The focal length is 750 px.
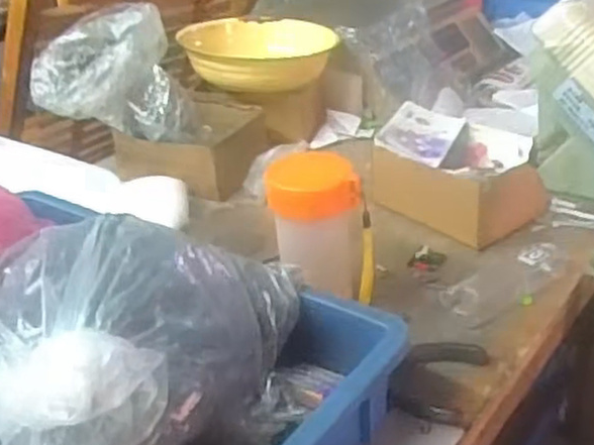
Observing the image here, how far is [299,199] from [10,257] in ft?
0.708

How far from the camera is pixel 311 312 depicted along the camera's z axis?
20.79 inches

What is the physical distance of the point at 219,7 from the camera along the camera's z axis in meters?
1.276

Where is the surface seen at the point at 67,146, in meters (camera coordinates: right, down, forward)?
(-0.383, -0.127, 1.273)

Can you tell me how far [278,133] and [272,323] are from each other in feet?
1.565

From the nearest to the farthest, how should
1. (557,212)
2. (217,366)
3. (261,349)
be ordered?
(217,366) → (261,349) → (557,212)

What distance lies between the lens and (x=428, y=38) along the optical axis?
106.5cm

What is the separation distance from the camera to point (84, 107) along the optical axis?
807mm

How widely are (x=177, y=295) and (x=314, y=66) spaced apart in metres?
0.571

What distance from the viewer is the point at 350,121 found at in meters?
0.980

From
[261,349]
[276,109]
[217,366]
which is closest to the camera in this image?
[217,366]

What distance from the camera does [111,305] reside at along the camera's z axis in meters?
0.433

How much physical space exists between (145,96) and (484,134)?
1.224 ft

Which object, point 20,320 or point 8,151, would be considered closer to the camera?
point 20,320

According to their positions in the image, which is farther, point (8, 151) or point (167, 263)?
point (8, 151)

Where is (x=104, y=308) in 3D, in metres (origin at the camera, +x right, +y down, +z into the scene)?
(-0.109, 0.049, 0.433)

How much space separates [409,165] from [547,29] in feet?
1.035

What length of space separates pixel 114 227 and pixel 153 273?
63 millimetres

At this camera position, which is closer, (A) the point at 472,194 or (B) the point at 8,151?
(A) the point at 472,194

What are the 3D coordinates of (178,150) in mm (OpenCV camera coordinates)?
(-130, -78, 830)

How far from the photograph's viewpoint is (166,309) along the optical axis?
1.444 feet

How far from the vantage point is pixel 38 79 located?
33.15 inches

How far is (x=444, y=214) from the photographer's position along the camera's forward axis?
0.735 metres
